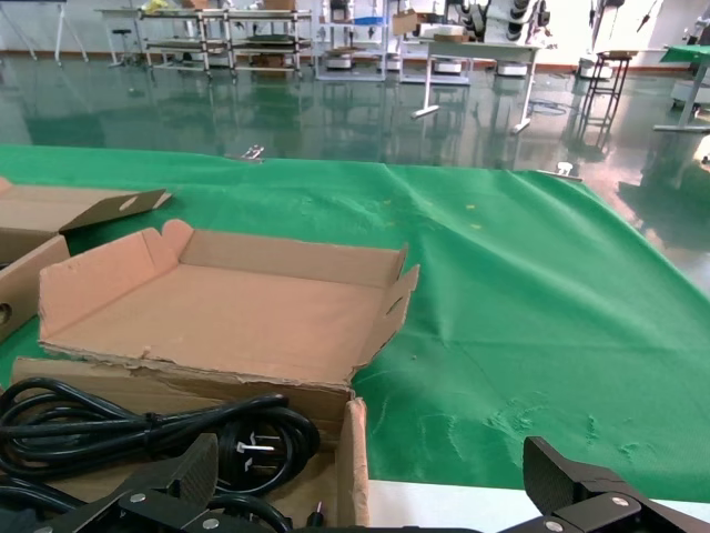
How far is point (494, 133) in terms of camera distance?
306.3 cm

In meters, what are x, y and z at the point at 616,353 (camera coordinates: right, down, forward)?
(0.209, 0.069, 0.347)

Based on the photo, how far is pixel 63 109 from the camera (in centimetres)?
359.1

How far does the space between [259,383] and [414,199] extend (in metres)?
0.400

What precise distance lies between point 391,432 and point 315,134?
3068mm

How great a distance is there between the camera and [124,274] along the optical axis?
39.1 cm

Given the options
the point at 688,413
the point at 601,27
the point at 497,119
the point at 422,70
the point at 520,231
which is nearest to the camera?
the point at 688,413

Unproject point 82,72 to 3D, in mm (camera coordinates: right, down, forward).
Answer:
(-3014, -2147, 4715)

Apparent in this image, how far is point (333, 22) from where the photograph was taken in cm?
455.5

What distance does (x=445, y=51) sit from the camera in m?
2.843

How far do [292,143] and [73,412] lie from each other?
2.898 metres

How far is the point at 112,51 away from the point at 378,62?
3.026 m

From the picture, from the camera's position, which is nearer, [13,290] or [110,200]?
[13,290]

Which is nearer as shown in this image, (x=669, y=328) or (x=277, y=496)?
(x=277, y=496)

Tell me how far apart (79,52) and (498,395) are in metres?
6.286

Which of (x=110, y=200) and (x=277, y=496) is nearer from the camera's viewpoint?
(x=277, y=496)

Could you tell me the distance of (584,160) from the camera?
8.802 feet

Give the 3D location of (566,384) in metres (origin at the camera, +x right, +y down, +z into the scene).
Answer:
(0.155, 0.086, 0.320)

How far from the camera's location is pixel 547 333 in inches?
14.57

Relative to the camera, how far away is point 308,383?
0.865ft

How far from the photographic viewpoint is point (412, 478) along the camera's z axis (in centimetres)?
26.1

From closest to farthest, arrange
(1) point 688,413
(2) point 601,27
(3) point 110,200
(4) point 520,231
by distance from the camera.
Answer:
(1) point 688,413 → (3) point 110,200 → (4) point 520,231 → (2) point 601,27

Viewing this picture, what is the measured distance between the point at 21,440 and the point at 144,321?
0.365ft
